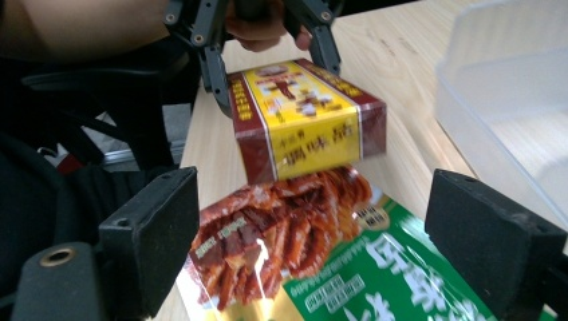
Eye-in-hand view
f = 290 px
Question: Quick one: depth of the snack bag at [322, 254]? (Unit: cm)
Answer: The snack bag at [322, 254] sits about 19.1 cm away.

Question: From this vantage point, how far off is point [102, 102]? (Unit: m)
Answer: Depth: 0.427 m.

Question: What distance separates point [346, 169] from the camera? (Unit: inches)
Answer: About 9.7 in from the camera.

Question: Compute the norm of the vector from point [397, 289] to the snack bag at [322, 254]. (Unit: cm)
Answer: About 4.9 cm.

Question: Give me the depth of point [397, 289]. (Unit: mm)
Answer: I'd say 170 mm.

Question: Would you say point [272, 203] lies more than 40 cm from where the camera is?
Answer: no

